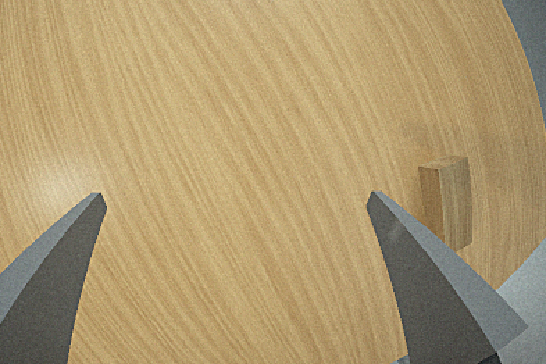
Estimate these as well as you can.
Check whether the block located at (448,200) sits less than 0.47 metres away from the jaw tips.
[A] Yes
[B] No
[A] Yes
